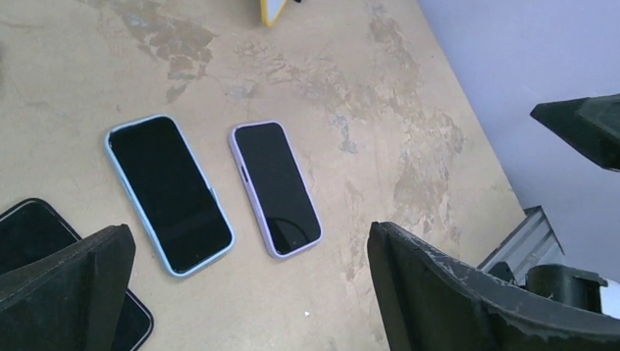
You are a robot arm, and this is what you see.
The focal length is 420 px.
Q1. I wonder if pixel (21, 213) is further away from the camera than pixel (356, 217).
A1. nope

Q2. What's the distance to pixel (376, 166) from the camera position?
A2. Pixel (376, 166) sits about 23.6in away.

Q3. Pixel (548, 143) — depth?
A3. Pixel (548, 143) sits about 30.5in away.

Q4. How do pixel (275, 224) and pixel (174, 275) compare, which is closer to the camera?
A4. Pixel (174, 275) is the nearer one.

Q5. What's the distance to pixel (513, 345) from the camera position?
A5. Around 2.7in.

